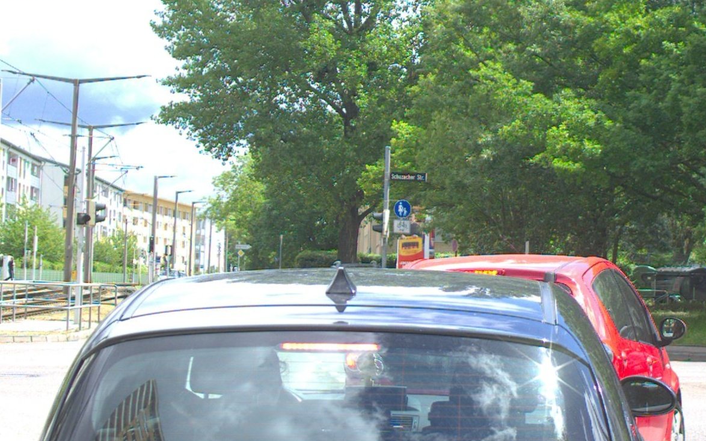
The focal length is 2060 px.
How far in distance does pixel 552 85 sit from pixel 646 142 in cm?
721

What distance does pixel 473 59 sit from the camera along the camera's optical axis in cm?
5523

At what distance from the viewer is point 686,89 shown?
43.7m

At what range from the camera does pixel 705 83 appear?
4271 cm

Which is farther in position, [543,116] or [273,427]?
[543,116]

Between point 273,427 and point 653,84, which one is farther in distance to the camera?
point 653,84

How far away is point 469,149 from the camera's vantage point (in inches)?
2044

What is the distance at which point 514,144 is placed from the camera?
4690cm

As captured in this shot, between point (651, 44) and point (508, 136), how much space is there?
382cm

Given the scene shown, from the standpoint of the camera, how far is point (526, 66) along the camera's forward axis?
5189cm

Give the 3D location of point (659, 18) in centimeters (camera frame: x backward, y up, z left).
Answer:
(-4622, 448, -687)

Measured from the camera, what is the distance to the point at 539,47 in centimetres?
5168

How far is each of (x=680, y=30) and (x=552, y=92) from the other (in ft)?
15.8

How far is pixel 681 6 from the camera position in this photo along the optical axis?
48120mm

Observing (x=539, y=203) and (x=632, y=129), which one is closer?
(x=632, y=129)

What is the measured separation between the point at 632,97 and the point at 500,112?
5440mm

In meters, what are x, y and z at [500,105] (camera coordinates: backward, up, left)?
(-50.82, 2.81, -3.62)

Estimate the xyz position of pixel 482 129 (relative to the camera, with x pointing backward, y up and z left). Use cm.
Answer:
(-4849, 212, -305)

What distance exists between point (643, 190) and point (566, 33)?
452cm

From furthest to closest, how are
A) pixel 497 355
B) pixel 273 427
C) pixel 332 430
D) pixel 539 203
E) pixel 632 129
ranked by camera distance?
1. pixel 539 203
2. pixel 632 129
3. pixel 273 427
4. pixel 332 430
5. pixel 497 355

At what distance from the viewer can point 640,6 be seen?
46.4 meters

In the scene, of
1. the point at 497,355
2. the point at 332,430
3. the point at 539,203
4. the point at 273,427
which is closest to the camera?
the point at 497,355

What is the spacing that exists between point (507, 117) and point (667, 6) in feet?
16.1
